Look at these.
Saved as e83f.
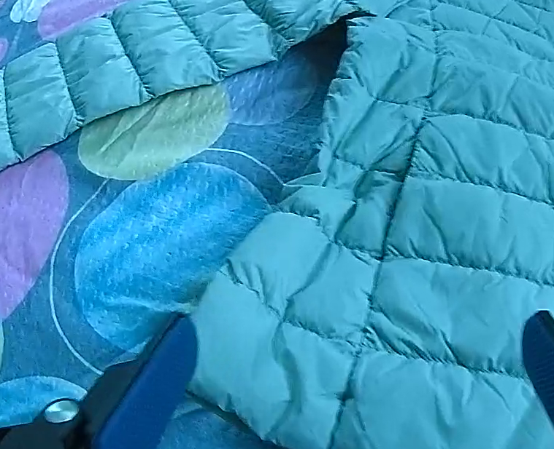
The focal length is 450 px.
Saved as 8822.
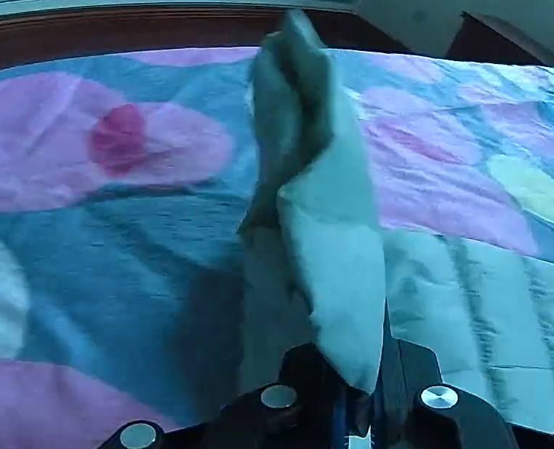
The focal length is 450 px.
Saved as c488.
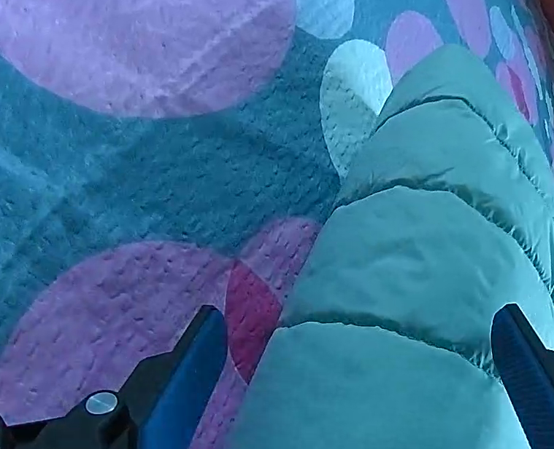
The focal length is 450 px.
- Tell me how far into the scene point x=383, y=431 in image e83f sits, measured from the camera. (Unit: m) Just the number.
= 0.146
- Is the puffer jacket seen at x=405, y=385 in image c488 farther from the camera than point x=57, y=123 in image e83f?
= no
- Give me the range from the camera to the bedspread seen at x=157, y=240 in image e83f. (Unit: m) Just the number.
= 0.235
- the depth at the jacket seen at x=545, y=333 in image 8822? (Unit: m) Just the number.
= 0.193
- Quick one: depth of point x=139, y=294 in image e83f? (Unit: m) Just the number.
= 0.217
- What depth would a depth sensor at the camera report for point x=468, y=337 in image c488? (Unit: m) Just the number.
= 0.117
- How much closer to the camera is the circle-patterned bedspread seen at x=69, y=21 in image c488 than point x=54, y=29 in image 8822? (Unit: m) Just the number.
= 1.301
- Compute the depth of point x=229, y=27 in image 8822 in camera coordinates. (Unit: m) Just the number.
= 1.815
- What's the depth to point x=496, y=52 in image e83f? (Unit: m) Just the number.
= 0.271
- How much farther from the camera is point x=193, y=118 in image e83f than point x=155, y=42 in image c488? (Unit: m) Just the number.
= 0.138
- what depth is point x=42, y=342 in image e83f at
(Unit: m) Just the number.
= 0.203
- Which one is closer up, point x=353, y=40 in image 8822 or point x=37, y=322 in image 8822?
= point x=37, y=322 in image 8822
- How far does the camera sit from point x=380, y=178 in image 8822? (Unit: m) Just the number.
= 0.284
